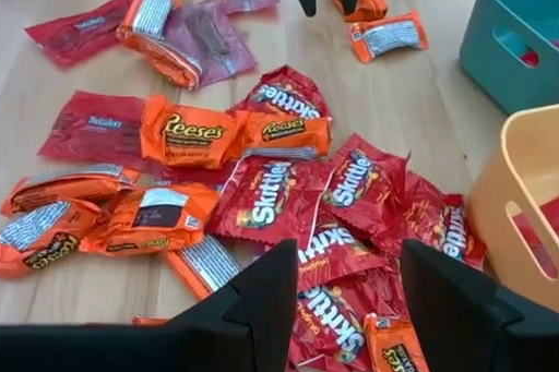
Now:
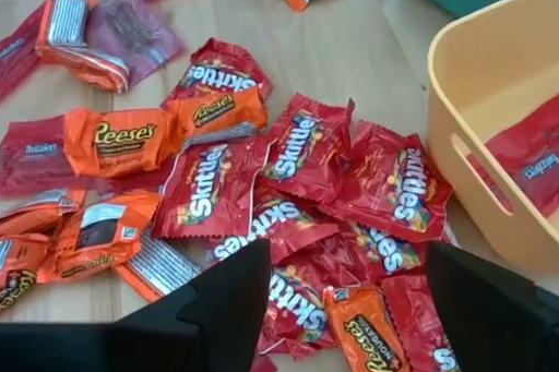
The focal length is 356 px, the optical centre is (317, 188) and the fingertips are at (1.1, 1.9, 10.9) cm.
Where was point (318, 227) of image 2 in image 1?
[369, 257]
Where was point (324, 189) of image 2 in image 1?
[377, 224]
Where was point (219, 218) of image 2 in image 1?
[281, 228]
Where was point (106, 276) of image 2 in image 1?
[147, 258]
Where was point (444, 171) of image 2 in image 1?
[483, 232]
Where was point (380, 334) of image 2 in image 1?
[416, 367]
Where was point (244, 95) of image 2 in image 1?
[314, 123]
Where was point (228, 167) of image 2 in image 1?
[293, 184]
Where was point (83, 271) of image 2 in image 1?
[133, 249]
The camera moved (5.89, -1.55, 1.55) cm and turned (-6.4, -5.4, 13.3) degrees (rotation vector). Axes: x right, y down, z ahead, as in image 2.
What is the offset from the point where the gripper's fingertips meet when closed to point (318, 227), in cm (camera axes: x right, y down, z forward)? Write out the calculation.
Match in image 1: (369, 257)
Lens distortion: small
Without the rotation = (369, 257) rotated by (6.4, 5.4, -13.3) degrees = (413, 200)
Parallax in x = 413 − 318 = 95 px
Pixels from centre = 413 − 317 = 96 px
Depth = (focal length × move right − pixels from centre × move ahead) ÷ parallax = (356 × 5.89 − 96 × 1.55) ÷ 95 = (2096.84 − 148.8) ÷ 95 = 1948.04 ÷ 95 = 20.5 cm
Right of the camera = (x − centre x) × depth ÷ focal length = (318 − 317) × 20.5 ÷ 356 = 0.1 cm
Down from the camera = (y − centre y) × depth ÷ focal length = (227 − 188) × 20.5 ÷ 356 = 2.2 cm
From the fingertips = (right, down, depth) − fingertips = (0.1, 2.2, 20.5) − (1.1, 1.9, 10.9) = (-1.0, 0.3, 9.6) cm
Between the fingers? no
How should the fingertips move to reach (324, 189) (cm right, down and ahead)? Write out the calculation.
Match in image 1: (377, 224)
Lens distortion: small
Without the rotation = (377, 224) rotated by (6.4, 5.4, -13.3) degrees = (414, 166)
Parallax in x = 414 − 324 = 90 px
Pixels from centre = 414 − 317 = 97 px
Depth = (focal length × move right − pixels from centre × move ahead) ÷ parallax = (356 × 5.89 − 97 × 1.55) ÷ 90 = (2096.84 − 150.35) ÷ 90 = 1946.49 ÷ 90 = 21.6 cm
Right of the camera = (x − centre x) × depth ÷ focal length = (324 − 317) × 21.6 ÷ 356 = 0.4 cm
Down from the camera = (y − centre y) × depth ÷ focal length = (189 − 188) × 21.6 ÷ 356 = 0.1 cm
From the fingertips = (right, down, depth) − fingertips = (0.4, 0.1, 21.6) − (1.1, 1.9, 10.9) = (-0.7, -1.8, 10.7) cm
Between the fingers? no
